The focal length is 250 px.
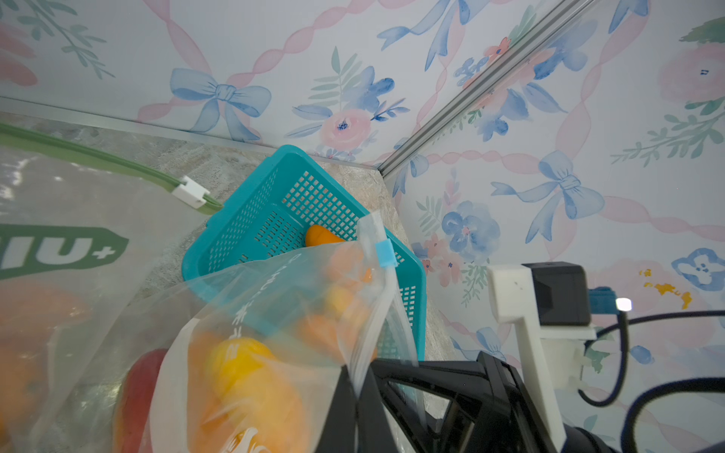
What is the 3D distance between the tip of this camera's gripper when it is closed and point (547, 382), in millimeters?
114

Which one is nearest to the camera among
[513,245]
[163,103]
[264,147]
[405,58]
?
[163,103]

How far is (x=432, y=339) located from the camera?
2.018 ft

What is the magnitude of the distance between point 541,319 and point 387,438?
121 millimetres

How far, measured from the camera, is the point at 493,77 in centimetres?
58.5

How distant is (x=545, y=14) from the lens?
509 mm

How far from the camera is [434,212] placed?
0.727 meters

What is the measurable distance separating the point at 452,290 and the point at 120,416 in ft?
2.223

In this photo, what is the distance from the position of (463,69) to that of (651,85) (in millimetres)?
320

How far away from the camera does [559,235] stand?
1.780 ft

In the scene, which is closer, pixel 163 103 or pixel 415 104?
pixel 163 103

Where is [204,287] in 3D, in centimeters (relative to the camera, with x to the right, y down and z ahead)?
(-14.8, 5.1, 24.6)

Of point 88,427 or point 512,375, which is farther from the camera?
point 88,427

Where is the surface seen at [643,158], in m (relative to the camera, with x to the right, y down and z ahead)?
(0.517, -0.123, 0.457)

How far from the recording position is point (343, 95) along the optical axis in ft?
1.636

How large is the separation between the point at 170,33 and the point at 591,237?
0.763 meters

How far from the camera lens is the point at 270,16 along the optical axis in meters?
0.333

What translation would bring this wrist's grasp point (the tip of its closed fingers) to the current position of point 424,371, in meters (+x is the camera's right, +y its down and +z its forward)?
(0.046, 0.040, 0.079)

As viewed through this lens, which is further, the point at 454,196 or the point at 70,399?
the point at 454,196

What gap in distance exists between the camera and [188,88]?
0.373m

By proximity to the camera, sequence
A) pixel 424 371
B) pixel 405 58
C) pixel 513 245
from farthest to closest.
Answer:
pixel 513 245 > pixel 405 58 > pixel 424 371

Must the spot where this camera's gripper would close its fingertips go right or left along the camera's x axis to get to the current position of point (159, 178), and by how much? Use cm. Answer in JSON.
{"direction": "left", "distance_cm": 9.8}

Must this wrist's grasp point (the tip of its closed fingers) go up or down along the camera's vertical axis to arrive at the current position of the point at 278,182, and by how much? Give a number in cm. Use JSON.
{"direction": "up", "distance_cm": 12.8}

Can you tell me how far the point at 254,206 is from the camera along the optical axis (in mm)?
370

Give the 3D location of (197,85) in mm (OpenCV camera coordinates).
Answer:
(-236, -201, 374)

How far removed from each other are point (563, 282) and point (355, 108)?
502 millimetres

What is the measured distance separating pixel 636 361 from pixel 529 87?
1.820ft
